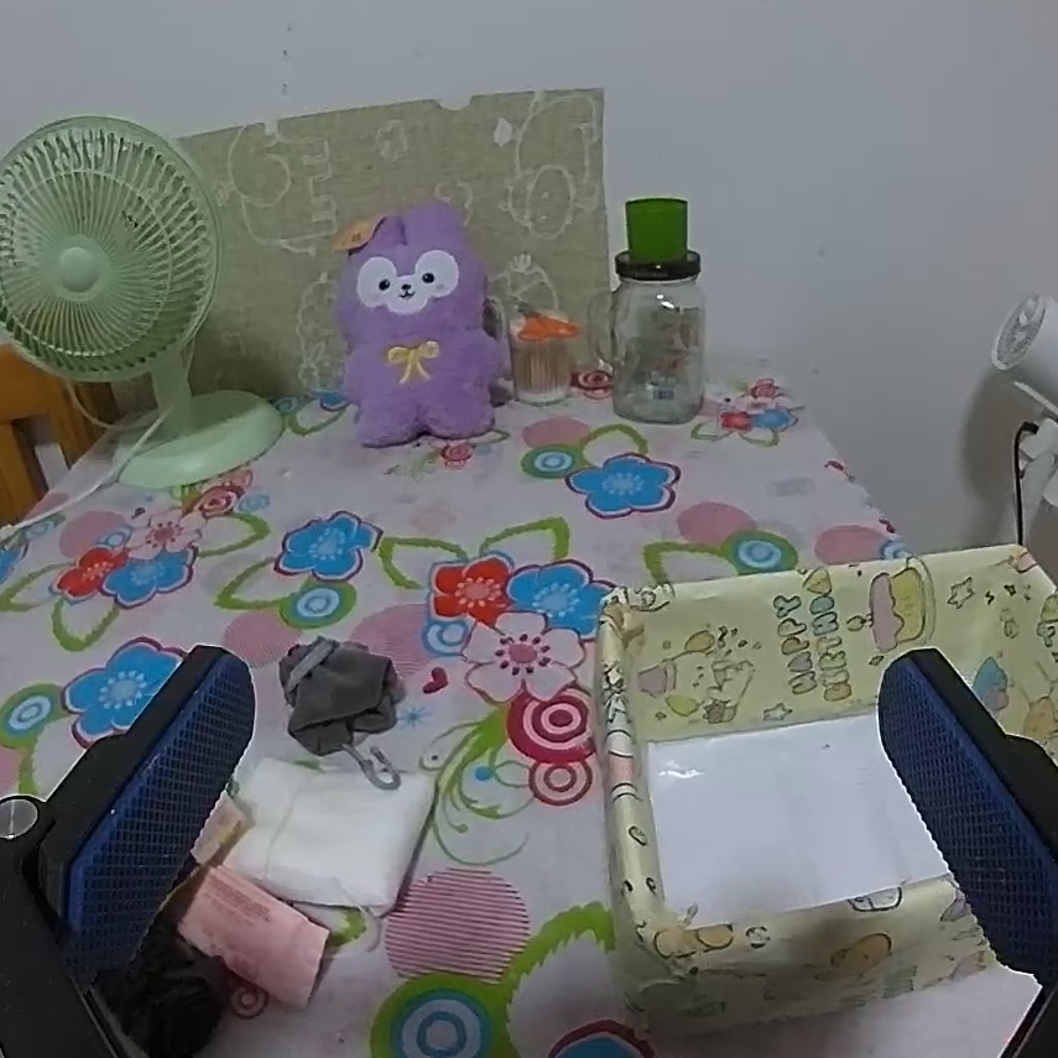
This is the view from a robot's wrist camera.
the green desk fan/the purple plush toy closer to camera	The green desk fan
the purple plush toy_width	13cm
